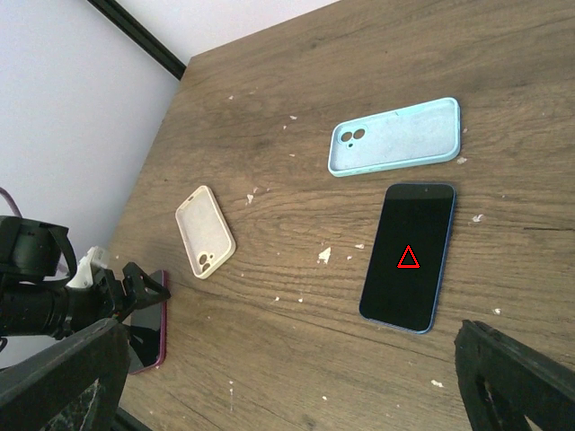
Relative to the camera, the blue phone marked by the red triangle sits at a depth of 0.34 meters.
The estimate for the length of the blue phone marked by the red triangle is 0.15 meters.
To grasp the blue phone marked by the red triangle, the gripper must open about 0.07 meters.
